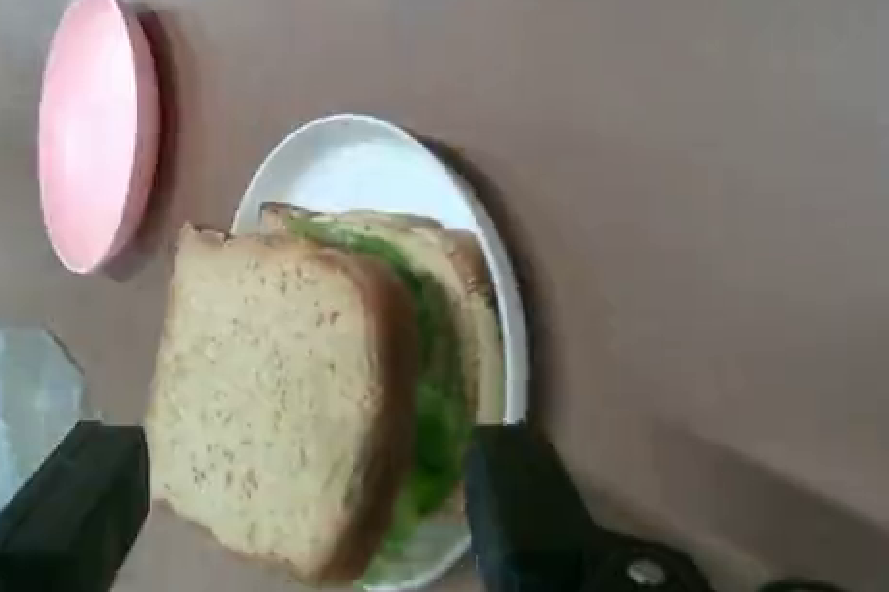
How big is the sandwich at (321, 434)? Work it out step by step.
Physical size: about 13.0 cm
Opposite edges: (306, 580), (344, 214)
Size in the image = sqrt((344 - 306)^2 + (580 - 214)^2) = 368 px
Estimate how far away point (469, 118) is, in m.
0.270
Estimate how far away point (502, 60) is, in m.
0.259
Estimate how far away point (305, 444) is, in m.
0.226
